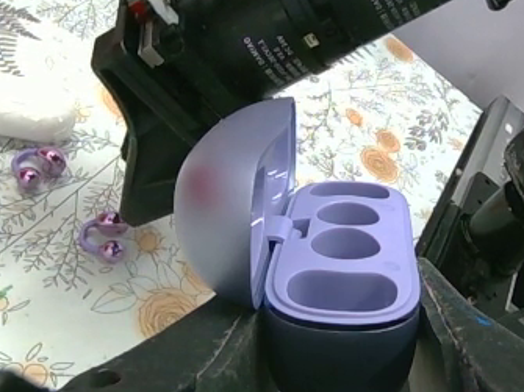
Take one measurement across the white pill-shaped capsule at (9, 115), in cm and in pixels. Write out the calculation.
Real span ≈ 3.7 cm
Opposite edges: (7, 137), (15, 76)
Span in the image = √((15 - 7)² + (137 - 76)²) = 62 px
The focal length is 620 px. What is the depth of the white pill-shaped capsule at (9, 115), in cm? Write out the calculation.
Depth = focal length · real span / span in the image = 620 · 3.7 / 62 = 37.0 cm
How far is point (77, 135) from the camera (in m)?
0.390
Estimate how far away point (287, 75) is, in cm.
27.6
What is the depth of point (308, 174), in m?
0.493
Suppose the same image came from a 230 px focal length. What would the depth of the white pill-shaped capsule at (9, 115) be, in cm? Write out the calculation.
Depth = focal length · real span / span in the image = 230 · 3.7 / 62 = 13.7 cm
